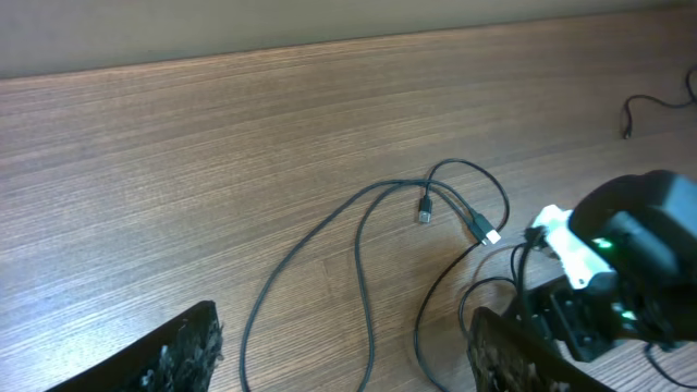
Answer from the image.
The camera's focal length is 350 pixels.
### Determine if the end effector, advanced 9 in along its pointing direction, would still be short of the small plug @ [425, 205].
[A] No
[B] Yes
[B] Yes

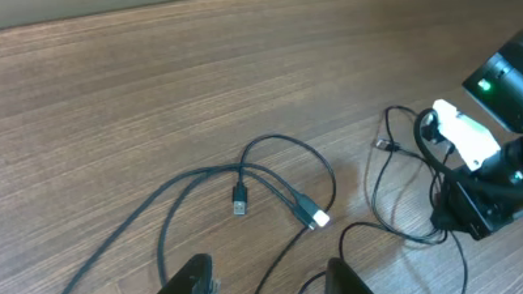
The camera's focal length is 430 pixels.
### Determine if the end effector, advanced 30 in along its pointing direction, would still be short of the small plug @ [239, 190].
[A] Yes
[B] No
[B] No

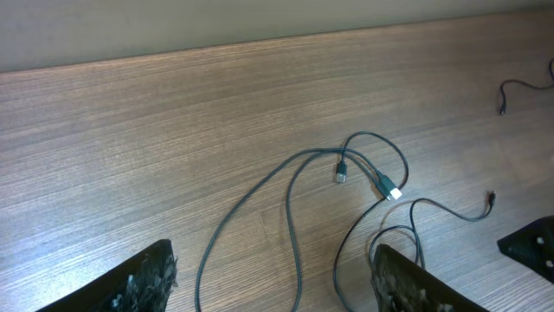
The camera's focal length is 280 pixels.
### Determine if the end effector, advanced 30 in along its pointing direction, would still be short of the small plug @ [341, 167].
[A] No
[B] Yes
[A] No

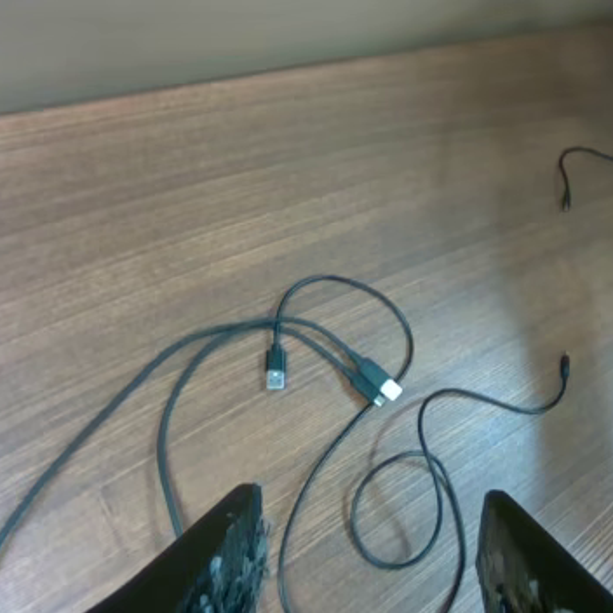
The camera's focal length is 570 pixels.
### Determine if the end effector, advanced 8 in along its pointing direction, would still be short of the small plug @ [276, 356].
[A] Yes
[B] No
[A] Yes

